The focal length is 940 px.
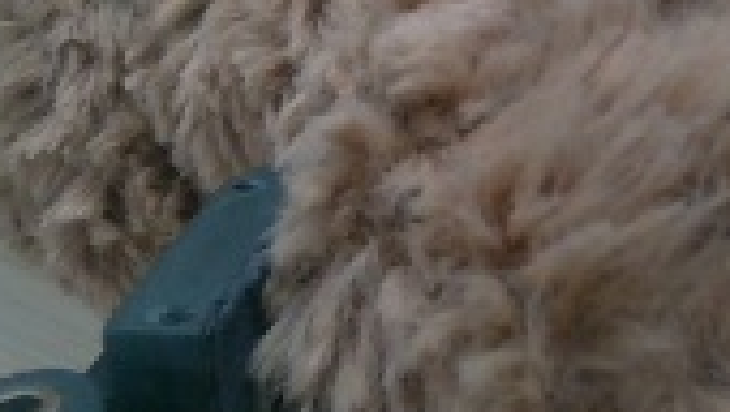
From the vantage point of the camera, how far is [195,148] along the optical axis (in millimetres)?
110

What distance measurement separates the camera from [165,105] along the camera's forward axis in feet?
0.381

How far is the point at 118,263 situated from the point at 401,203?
0.212ft

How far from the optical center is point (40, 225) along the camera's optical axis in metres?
0.141

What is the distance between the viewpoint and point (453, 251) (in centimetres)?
7.1

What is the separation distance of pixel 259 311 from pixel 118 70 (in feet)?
0.192

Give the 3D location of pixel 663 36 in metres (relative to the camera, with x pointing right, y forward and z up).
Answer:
(0.025, 0.075, 0.014)

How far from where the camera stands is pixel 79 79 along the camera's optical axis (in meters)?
0.129

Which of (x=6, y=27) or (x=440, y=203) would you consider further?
(x=6, y=27)

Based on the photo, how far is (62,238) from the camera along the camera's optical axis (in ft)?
0.434

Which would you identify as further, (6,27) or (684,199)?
(6,27)

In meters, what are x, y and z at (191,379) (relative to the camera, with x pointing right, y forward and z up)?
(-0.012, 0.070, -0.012)

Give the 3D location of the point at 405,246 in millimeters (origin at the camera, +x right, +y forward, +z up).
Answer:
(3, 73, -3)

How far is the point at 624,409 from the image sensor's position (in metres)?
0.067

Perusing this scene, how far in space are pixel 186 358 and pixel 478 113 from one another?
0.029 metres

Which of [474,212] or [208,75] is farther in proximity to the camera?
[208,75]

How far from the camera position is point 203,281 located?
0.077 meters

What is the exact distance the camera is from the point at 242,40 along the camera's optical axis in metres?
0.105

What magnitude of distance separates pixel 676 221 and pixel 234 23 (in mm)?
58
